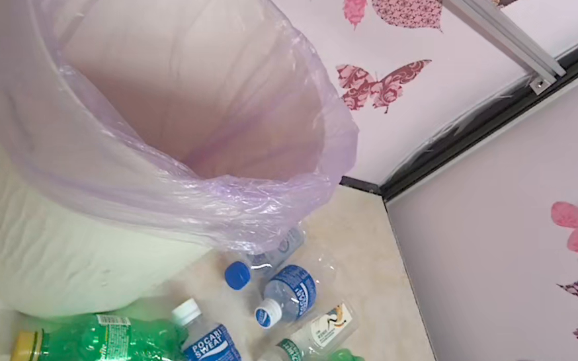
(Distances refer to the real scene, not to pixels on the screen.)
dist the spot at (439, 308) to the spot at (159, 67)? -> 29.1 inches
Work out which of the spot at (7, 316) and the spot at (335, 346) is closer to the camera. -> the spot at (7, 316)
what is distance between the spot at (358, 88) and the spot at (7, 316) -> 23.5 inches
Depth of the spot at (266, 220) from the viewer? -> 12.5 inches
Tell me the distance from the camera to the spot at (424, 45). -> 28.6 inches
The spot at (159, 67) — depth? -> 20.0 inches
